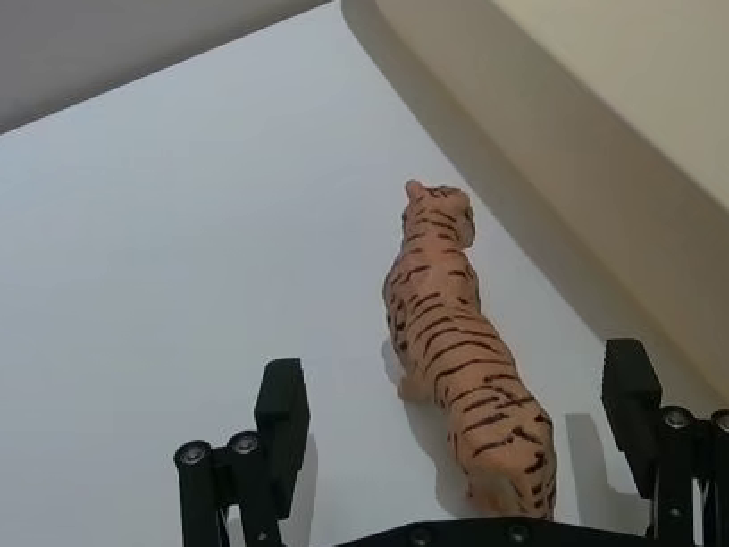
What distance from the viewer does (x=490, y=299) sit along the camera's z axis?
0.734ft

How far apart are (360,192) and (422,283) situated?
3.31 inches

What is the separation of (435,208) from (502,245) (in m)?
0.05

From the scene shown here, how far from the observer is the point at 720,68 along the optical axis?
263 millimetres

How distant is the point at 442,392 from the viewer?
16.0 centimetres

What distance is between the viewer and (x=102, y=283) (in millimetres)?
233

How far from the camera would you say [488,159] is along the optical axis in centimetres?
25.5

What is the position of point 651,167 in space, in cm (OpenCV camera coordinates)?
(7.0, -2.6, 16.6)

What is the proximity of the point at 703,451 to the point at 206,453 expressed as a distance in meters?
0.11

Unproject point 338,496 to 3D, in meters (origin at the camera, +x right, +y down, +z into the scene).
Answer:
(-0.007, 0.060, 0.194)

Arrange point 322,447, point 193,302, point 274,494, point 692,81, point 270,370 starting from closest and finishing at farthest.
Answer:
point 274,494 → point 270,370 → point 322,447 → point 193,302 → point 692,81

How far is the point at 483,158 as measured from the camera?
0.26m

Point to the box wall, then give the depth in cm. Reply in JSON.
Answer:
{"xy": [653, 240], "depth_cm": 18.4}

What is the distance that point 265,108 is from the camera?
0.904ft

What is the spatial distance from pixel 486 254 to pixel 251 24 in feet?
0.53

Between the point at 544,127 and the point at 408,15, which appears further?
the point at 408,15

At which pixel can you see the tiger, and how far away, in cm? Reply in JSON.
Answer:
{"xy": [454, 365], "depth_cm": 15.9}

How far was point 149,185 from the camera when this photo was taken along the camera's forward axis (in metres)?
0.26

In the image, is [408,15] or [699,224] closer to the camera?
[699,224]
